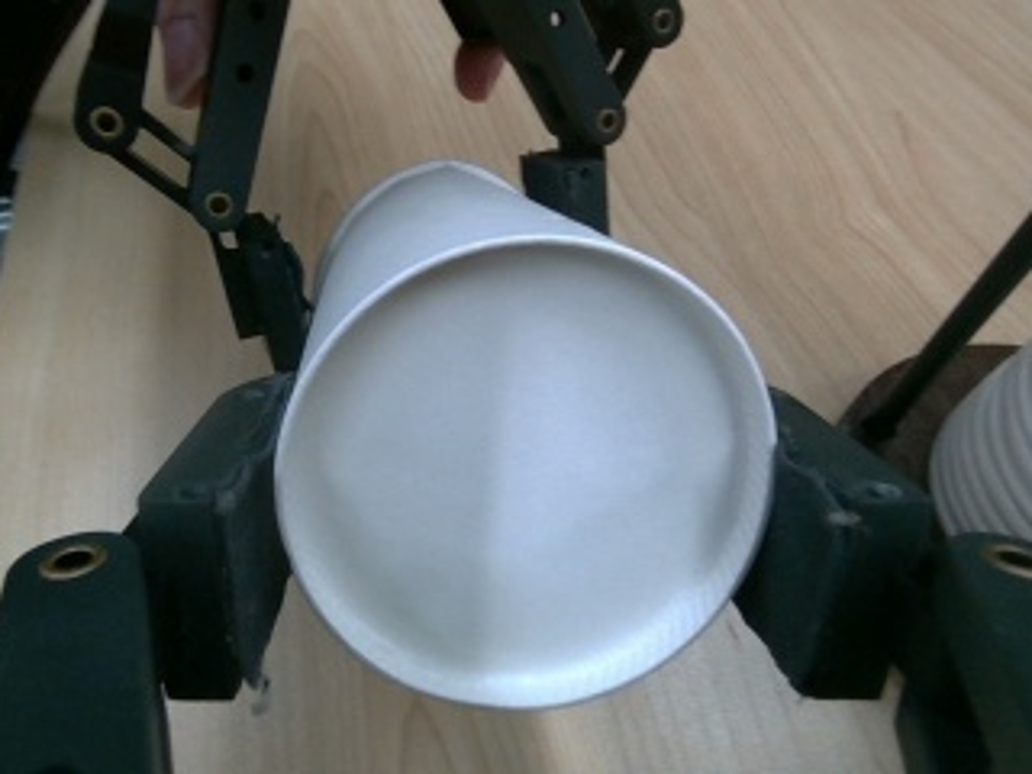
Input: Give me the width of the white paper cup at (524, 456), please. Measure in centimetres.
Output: approximately 5.5 cm
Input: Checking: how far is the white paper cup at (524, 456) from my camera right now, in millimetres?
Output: approximately 79 mm
